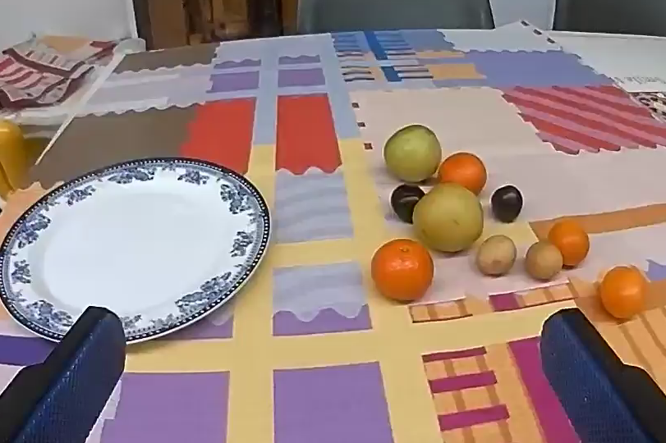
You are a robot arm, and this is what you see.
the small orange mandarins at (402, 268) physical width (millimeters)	40
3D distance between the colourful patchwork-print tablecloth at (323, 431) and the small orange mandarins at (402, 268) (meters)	0.112
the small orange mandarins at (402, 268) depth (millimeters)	307
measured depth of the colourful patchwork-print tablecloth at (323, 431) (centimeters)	24.0
